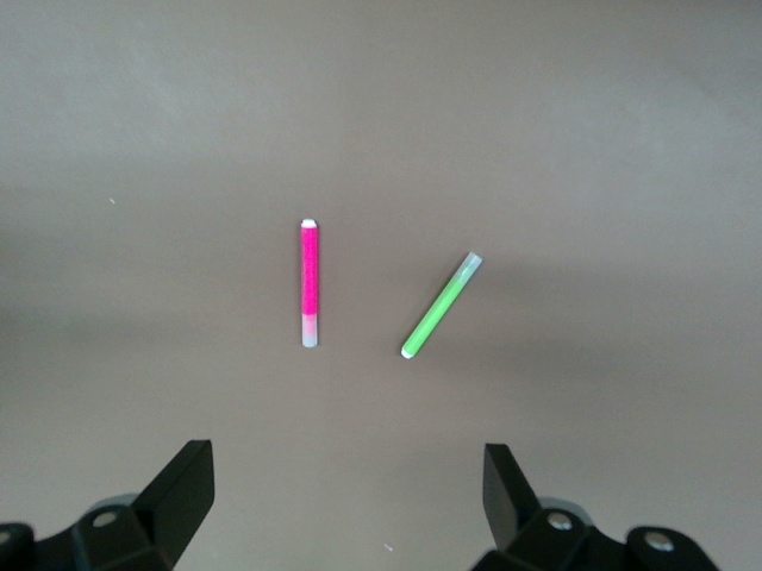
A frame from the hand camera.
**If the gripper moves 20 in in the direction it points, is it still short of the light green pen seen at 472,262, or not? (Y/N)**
N

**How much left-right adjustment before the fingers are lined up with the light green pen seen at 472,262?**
4.1 in to the right

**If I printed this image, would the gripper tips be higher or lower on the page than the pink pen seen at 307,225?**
lower

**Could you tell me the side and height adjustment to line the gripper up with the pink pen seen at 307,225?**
2.4 in to the left and 3.4 in up

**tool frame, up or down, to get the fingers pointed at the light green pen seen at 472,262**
up

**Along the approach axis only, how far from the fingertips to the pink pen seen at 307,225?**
about 11.9 in

